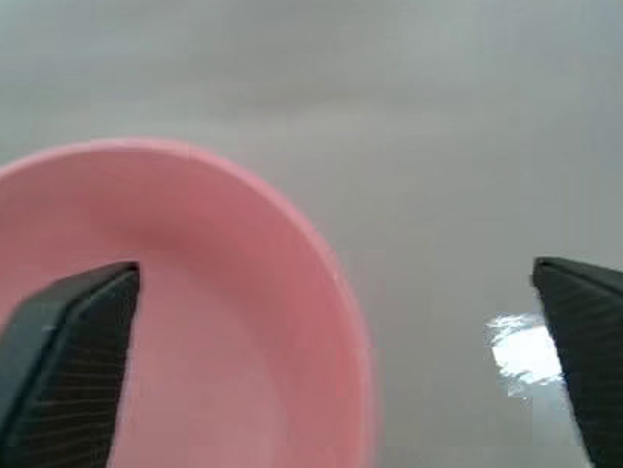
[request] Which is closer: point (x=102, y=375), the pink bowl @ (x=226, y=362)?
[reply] point (x=102, y=375)
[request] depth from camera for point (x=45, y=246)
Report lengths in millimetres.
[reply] 180 millimetres
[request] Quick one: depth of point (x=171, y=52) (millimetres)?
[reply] 240 millimetres
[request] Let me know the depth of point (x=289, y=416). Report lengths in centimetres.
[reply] 16.8 centimetres
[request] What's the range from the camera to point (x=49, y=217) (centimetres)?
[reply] 17.5 centimetres
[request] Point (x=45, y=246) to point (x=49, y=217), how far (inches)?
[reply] 0.4 inches
